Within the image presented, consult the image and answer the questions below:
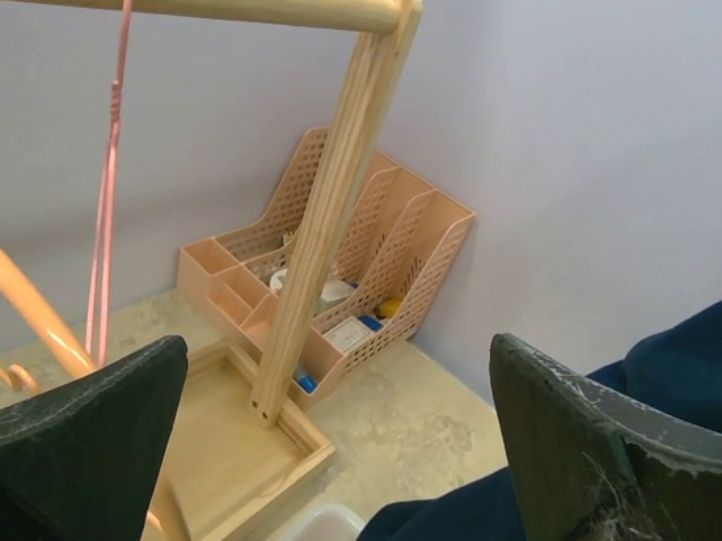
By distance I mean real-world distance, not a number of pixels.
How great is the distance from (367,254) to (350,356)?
267mm

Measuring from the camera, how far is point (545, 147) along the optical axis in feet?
2.445

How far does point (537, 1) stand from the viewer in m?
0.690

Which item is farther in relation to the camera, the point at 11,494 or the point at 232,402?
the point at 232,402

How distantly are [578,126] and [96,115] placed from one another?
0.635 metres

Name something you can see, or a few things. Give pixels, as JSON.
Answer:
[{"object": "navy t-shirt", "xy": [713, 360]}, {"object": "peach desk organizer", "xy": [361, 282]}]

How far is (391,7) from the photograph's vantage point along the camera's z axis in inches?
15.63

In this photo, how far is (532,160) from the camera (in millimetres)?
764

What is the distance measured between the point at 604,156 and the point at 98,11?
0.655 metres

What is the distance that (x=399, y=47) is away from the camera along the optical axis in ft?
1.366

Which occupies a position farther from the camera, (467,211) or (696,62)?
(467,211)

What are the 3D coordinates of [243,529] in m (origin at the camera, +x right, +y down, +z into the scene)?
(-0.133, 0.292, 0.578)

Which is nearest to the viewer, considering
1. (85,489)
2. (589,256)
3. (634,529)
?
(634,529)

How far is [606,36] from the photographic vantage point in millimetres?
653

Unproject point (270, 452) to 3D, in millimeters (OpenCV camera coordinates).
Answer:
(-123, 247, 696)

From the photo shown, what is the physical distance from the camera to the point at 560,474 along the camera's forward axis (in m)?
0.097

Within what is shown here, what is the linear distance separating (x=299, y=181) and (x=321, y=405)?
0.422 metres

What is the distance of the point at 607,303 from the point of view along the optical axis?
760mm
